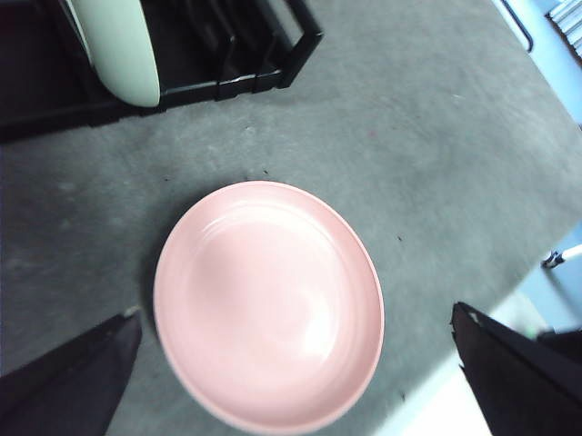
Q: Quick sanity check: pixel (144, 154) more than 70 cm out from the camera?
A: No
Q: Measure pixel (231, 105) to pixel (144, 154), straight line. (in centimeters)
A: Roughly 10.7 cm
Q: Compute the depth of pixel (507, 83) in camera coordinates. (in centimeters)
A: Roughly 68.9 cm
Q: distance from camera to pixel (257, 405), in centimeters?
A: Roughly 31.3 cm
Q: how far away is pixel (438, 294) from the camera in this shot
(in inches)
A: Roughly 17.7 in
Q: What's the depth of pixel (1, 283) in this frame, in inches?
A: Roughly 11.0 in
